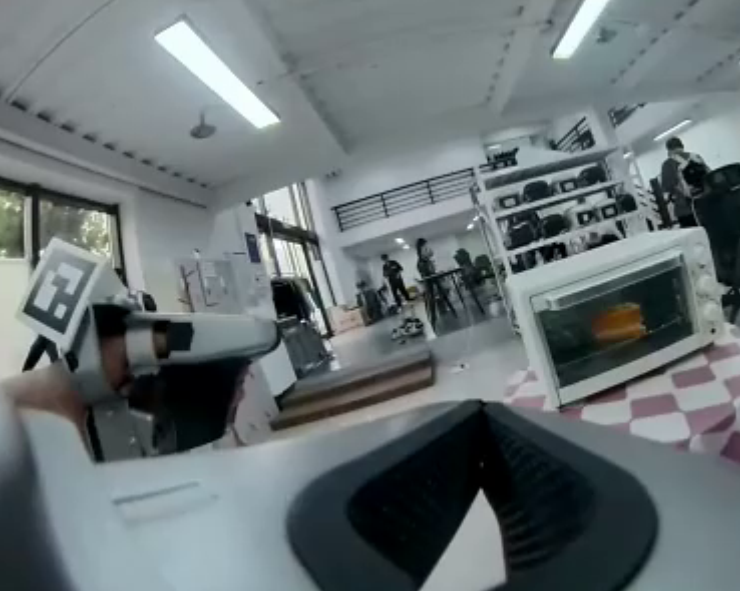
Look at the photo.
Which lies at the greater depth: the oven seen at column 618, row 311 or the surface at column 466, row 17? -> The surface at column 466, row 17 sits farther back.
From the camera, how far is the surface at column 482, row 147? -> Estimated at 4.24 m.
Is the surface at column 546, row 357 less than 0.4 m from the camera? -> no
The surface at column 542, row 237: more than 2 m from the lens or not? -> yes
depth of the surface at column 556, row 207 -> The camera is 2.82 m from the surface at column 556, row 207.
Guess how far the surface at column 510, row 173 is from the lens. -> The surface at column 510, row 173 sits about 2.72 m away.
